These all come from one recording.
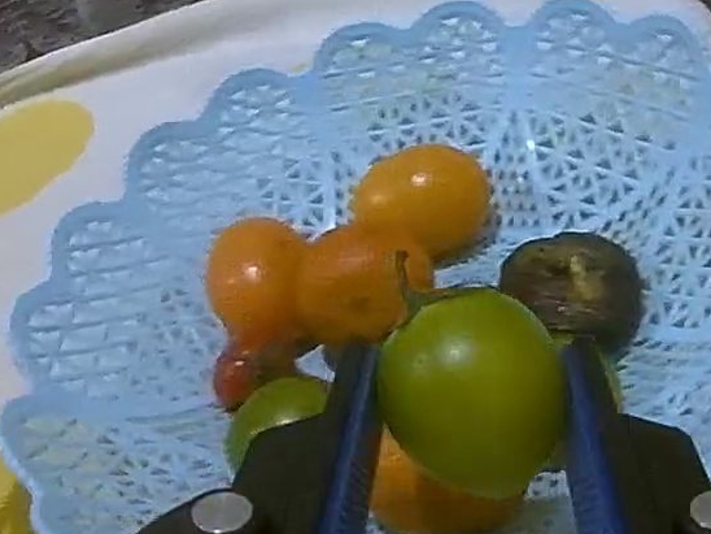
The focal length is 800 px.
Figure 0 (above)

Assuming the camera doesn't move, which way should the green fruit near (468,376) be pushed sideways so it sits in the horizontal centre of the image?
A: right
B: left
B: left

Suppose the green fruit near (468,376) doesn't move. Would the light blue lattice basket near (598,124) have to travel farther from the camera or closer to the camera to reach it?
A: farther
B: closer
B: closer

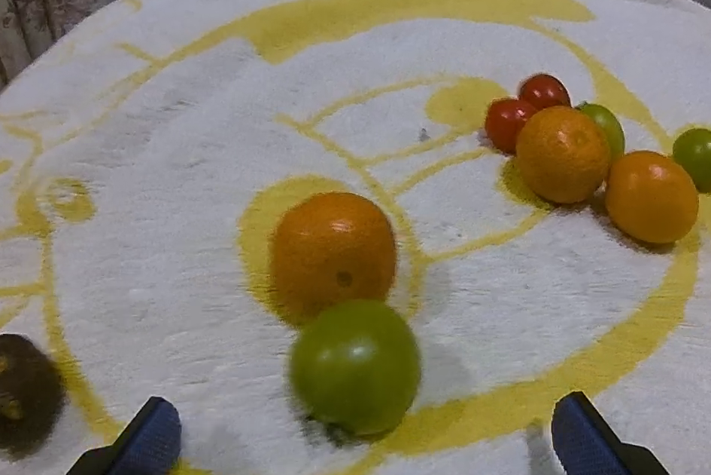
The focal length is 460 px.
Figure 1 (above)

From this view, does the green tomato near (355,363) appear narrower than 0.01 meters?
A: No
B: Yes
A: No

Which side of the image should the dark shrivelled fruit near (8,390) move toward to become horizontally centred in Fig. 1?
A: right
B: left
A: right

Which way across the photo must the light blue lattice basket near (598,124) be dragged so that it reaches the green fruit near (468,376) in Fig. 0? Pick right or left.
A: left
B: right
A: left

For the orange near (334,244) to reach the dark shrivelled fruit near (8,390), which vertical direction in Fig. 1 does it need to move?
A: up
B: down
B: down

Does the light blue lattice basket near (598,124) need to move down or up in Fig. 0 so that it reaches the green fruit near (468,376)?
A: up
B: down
B: down

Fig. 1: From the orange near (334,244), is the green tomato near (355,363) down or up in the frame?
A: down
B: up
A: down

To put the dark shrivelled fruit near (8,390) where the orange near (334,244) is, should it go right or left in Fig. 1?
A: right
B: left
A: right

